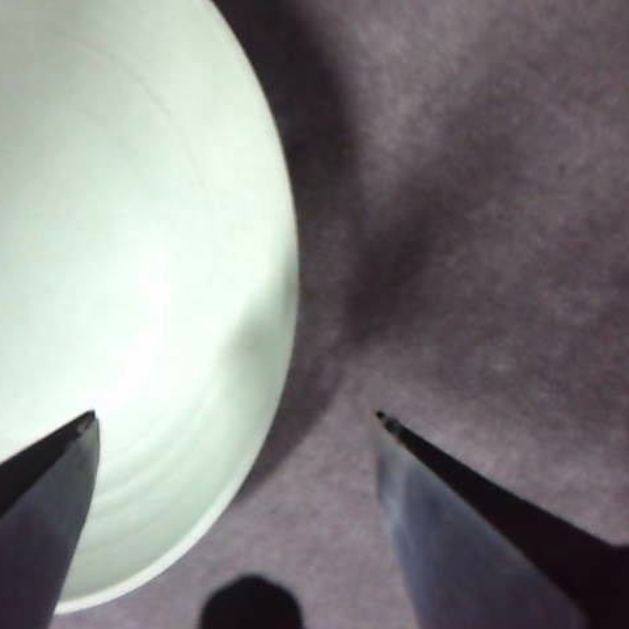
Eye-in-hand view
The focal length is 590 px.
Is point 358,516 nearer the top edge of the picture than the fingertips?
No.

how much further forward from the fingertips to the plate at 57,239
0.058 metres.

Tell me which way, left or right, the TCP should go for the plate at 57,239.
Left.

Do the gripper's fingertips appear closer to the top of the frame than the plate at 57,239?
No.

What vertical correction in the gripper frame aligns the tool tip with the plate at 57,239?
Up 0.029 metres.

